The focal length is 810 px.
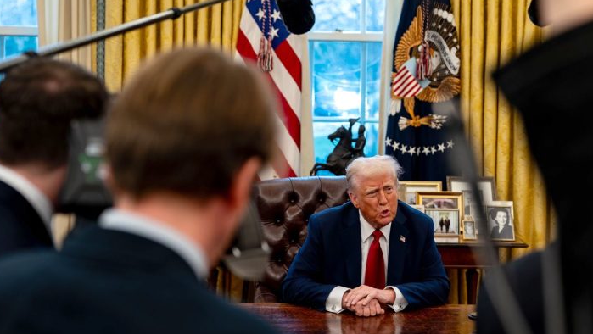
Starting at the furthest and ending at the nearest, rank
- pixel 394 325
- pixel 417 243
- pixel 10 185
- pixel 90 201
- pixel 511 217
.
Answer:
pixel 511 217 > pixel 417 243 > pixel 394 325 > pixel 10 185 > pixel 90 201

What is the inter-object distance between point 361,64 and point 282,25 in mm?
669

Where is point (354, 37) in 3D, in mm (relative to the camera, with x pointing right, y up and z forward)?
(385, 863, 5420)

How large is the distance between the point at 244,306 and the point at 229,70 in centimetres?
254

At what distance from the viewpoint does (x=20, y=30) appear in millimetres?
5223

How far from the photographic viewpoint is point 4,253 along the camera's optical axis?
4.18 feet

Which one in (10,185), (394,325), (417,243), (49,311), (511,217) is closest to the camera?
(49,311)

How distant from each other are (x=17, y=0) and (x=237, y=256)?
458 cm

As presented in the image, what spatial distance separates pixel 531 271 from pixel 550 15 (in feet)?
0.95

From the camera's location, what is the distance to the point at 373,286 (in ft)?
12.7

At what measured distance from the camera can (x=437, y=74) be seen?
5000 millimetres

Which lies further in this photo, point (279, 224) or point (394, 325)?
point (279, 224)

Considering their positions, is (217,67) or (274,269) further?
(274,269)

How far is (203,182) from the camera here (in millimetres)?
846

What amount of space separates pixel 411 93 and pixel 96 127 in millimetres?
3986

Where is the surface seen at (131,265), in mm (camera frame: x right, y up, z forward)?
(-167, -100, 827)

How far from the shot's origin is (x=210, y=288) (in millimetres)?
4168

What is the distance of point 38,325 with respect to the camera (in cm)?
77

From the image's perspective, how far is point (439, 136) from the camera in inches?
198

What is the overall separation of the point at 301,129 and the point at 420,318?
228 centimetres

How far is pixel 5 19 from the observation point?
5.27m

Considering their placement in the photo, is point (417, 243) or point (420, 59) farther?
point (420, 59)

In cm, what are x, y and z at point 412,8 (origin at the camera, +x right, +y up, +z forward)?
(72, 98, 500)
